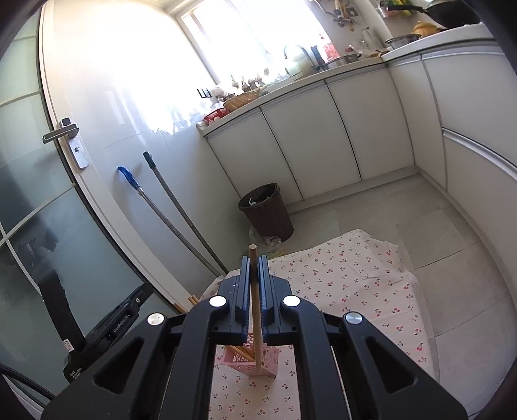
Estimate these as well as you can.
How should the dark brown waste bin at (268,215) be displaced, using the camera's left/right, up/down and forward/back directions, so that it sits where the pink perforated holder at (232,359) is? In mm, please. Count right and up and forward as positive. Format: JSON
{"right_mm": -115, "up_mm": -277, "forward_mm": -755}

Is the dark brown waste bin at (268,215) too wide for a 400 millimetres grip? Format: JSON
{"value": false}

